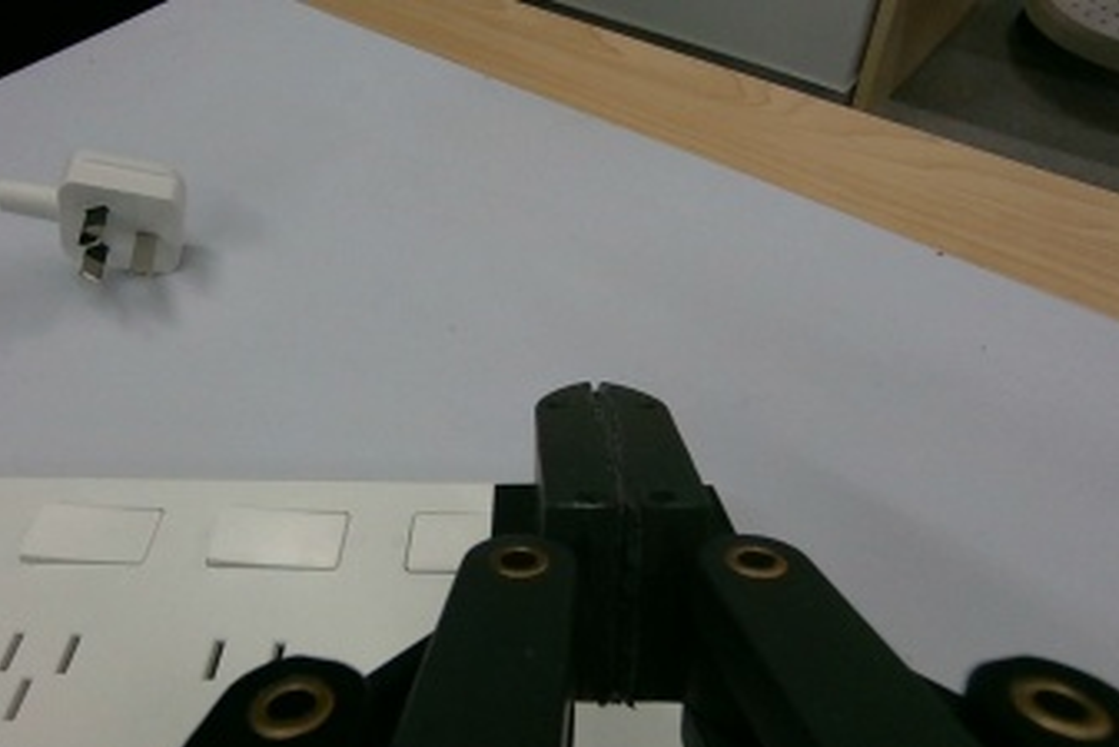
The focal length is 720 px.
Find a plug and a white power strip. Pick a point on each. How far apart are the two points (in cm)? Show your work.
Plug: at (121, 197), depth ≈ 22.8 cm
White power strip: at (58, 609), depth ≈ 15.2 cm
Gap across the image ≈ 11.3 cm
Depth gap = 22.8 - 15.2 = 7.6 cm
Total distance = √(gap across the image² + depth gap²) = √(11.3² + 7.6²) = 13.6 cm
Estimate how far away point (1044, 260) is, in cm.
25.4
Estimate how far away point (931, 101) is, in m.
1.346
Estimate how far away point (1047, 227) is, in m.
0.265
